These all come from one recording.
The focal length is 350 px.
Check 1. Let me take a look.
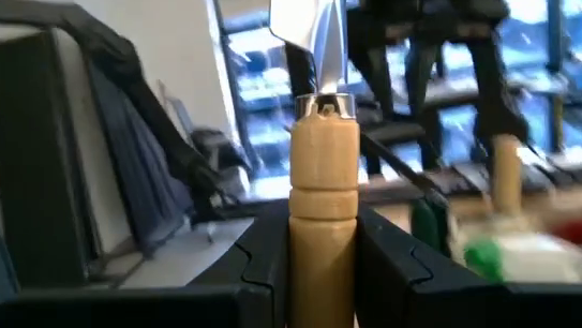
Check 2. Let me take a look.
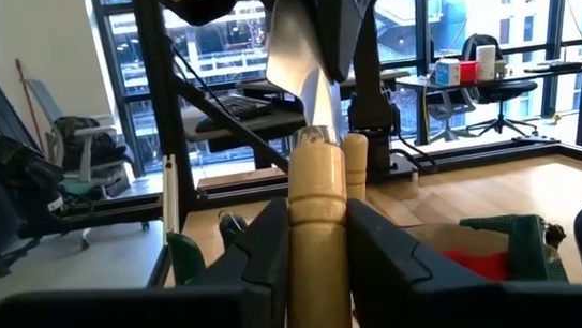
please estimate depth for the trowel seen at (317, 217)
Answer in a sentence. The camera is separated from the trowel seen at (317, 217) by 0.09 m.
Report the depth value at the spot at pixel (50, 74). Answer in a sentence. The estimated depth of the spot at pixel (50, 74) from the camera is 2.92 m.
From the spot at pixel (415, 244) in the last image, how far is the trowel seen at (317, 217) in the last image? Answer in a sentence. The distance of the spot at pixel (415, 244) in the last image from the trowel seen at (317, 217) in the last image is about 0.03 m.
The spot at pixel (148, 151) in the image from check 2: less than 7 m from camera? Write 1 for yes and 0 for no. 1
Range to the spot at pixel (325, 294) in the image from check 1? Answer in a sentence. From the lens, the spot at pixel (325, 294) in the image from check 1 is about 0.08 m away.
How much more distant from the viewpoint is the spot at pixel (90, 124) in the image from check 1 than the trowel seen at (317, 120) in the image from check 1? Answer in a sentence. Measured from the camera, the spot at pixel (90, 124) in the image from check 1 sits behind the trowel seen at (317, 120) in the image from check 1 by 2.36 m.
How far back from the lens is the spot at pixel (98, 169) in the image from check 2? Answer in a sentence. The range from the camera to the spot at pixel (98, 169) in the image from check 2 is 2.30 m.
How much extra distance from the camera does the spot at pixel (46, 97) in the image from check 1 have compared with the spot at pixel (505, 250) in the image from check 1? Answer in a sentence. The spot at pixel (46, 97) in the image from check 1 sits deeper in the scene than the spot at pixel (505, 250) in the image from check 1, by 2.00 m.
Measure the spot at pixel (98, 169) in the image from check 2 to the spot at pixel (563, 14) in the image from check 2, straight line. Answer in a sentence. The distance from the spot at pixel (98, 169) in the image from check 2 to the spot at pixel (563, 14) in the image from check 2 is 4.73 m.
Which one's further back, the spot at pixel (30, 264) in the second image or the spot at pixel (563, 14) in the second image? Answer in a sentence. Depth comparison of the spot at pixel (30, 264) in the second image and the spot at pixel (563, 14) in the second image: the farther is the spot at pixel (563, 14) in the second image.
